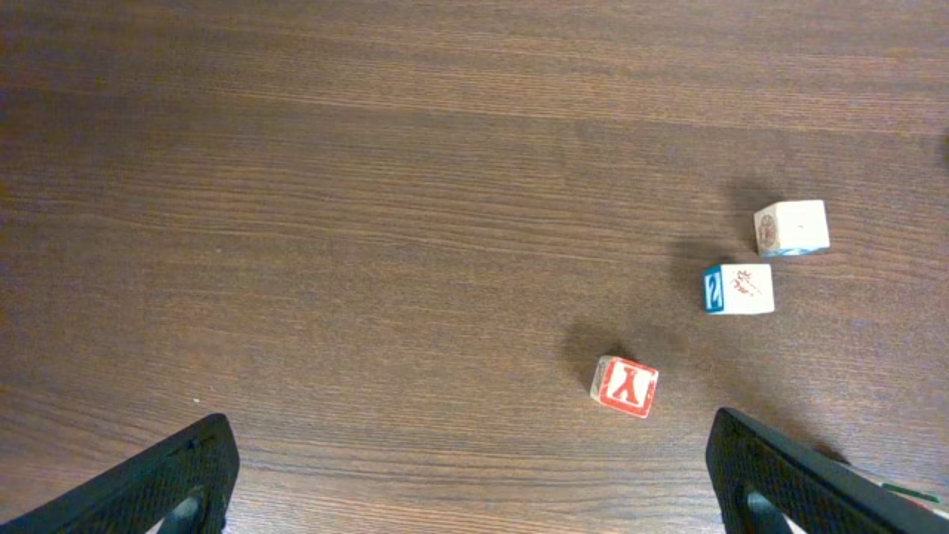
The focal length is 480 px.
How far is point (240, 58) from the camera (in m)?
0.381
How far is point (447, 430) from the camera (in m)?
0.326
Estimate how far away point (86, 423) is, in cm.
34.0
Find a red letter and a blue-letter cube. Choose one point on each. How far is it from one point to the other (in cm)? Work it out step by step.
Red letter: pixel (625, 387), depth ≈ 29.4 cm
Blue-letter cube: pixel (737, 289), depth ≈ 30.0 cm
Difference in the image plane ≈ 9.4 cm
Depth difference = 30.0 - 29.4 = 0.6 cm
Total distance = √(difference in the image plane² + depth difference²) = √(9.4² + 0.6²) = 9.4 cm
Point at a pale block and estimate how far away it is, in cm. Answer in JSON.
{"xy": [789, 230], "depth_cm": 30.3}
